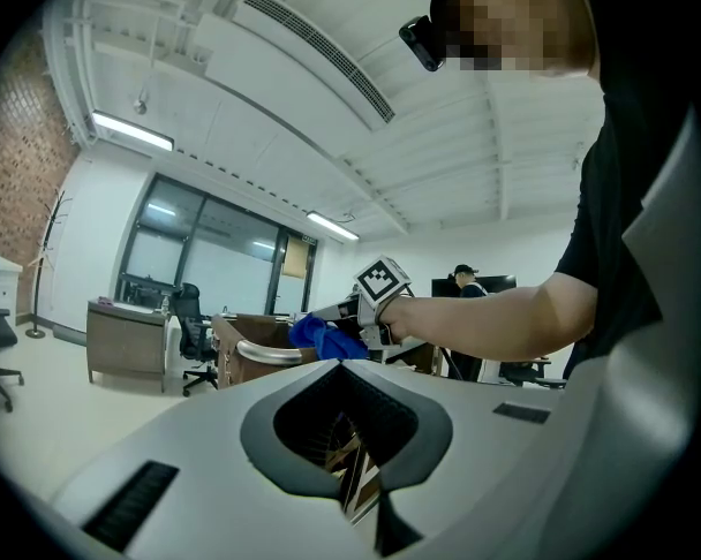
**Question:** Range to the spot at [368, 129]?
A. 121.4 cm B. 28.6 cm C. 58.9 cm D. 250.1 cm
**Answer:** A

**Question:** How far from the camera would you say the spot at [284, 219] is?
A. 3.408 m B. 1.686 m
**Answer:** A

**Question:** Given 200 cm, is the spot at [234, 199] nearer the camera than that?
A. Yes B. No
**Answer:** B

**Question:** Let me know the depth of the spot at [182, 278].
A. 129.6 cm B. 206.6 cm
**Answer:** B

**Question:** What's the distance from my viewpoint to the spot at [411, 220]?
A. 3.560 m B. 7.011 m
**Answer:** A

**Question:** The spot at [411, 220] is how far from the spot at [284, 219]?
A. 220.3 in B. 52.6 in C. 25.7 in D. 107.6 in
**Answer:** D

